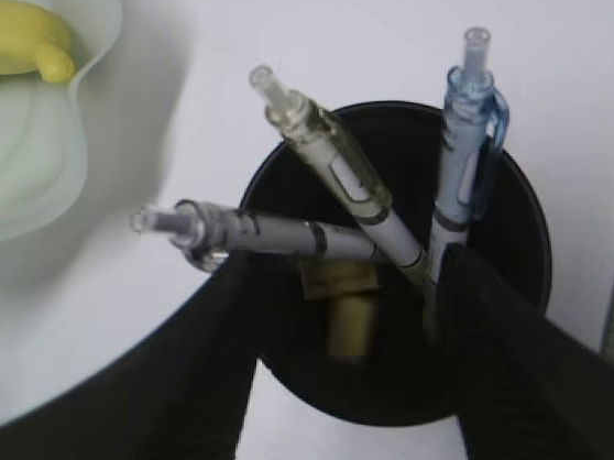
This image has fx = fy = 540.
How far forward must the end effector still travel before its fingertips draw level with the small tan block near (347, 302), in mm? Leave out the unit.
52

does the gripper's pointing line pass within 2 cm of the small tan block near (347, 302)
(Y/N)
N.

